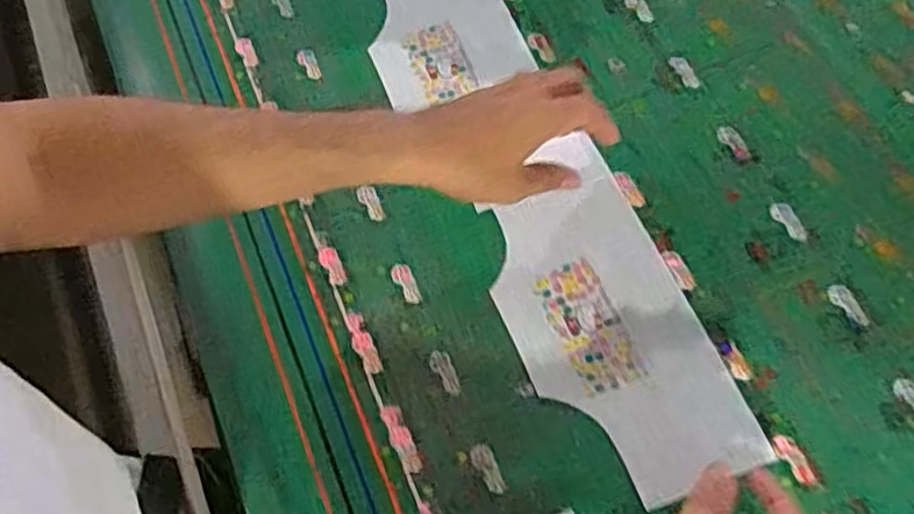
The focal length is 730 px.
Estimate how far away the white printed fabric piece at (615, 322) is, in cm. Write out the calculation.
Opposite edges: (549, 143), (740, 475)
Actual size ≈ 29.9 cm
Size in the image = sqrt((740 - 549)^2 + (475 - 143)^2) = 383 px
Distance from the camera = focal length * actual size / size in the image = 730 * 29.9 / 383 = 57.0 cm
